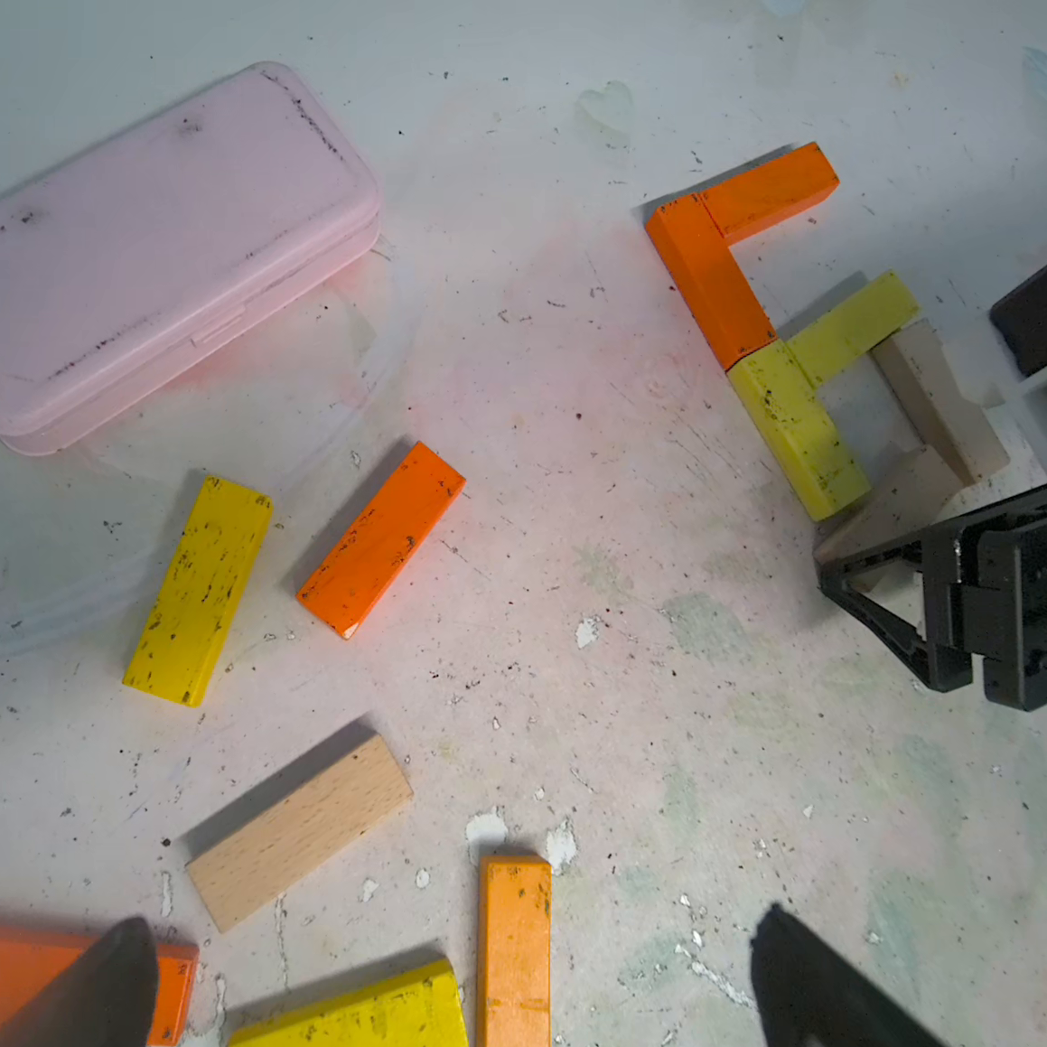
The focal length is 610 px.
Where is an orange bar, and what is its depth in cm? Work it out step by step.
Location: (517, 878)
Edge pixels: (479, 969), (549, 971)
Apparent size = sqrt((549 - 479)**2 + (971 - 969)**2) = 70 px
Real size ~ 2.9 cm
Distance from the camera = focal length * real size / apparent size = 610 * 2.9 / 70 = 25.3 cm
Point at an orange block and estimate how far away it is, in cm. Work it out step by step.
Location: (378, 544)
Edge pixels: (321, 619), (445, 463)
Apparent size = sqrt((445 - 321)**2 + (619 - 463)**2) = 199 px
Real size ~ 8.6 cm
Distance from the camera = focal length * real size / apparent size = 610 * 8.6 / 199 = 26.4 cm
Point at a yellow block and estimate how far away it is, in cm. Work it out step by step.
Location: (198, 600)
Edge pixels: (165, 578), (237, 606)
Apparent size = sqrt((237 - 165)**2 + (606 - 578)**2) = 77 px
Real size ~ 3.1 cm
Distance from the camera = focal length * real size / apparent size = 610 * 3.1 / 77 = 24.6 cm
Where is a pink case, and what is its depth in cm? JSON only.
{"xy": [84, 287], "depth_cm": 25.1}
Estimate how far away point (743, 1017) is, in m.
0.274
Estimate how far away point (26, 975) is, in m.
0.222
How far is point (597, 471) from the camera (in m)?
0.307
